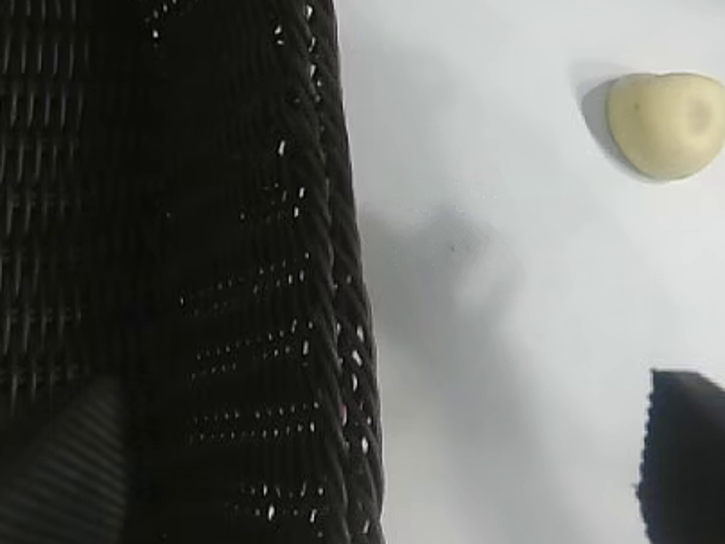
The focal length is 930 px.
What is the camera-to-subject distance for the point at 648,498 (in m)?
0.124

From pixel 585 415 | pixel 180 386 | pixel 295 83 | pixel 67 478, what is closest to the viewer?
pixel 67 478

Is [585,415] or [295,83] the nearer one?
[295,83]

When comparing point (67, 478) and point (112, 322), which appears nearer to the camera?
point (67, 478)

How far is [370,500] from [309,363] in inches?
1.69

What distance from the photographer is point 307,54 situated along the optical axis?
296 mm

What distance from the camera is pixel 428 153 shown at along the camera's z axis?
40.8 centimetres

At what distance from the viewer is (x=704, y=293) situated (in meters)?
0.440

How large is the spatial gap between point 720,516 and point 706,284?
362mm

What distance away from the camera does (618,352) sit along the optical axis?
416mm

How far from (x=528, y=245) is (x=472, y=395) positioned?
0.075 m

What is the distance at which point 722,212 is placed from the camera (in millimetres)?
458

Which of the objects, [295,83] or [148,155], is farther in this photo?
[148,155]

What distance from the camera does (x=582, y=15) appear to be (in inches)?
18.05

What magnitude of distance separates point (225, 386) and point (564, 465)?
6.21 inches

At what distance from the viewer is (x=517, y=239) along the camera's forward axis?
0.413 meters

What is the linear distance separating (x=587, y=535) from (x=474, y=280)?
4.52 inches

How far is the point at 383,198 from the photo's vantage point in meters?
0.395

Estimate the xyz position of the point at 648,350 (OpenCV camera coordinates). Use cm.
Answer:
(13.0, 3.6, 42.2)

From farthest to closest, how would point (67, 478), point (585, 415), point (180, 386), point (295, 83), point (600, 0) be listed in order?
point (600, 0)
point (585, 415)
point (180, 386)
point (295, 83)
point (67, 478)

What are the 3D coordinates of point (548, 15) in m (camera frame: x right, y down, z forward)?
(0.092, -0.127, 0.451)

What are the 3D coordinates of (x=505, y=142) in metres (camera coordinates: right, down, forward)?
(0.066, -0.060, 0.424)

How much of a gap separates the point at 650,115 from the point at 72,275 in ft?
0.854
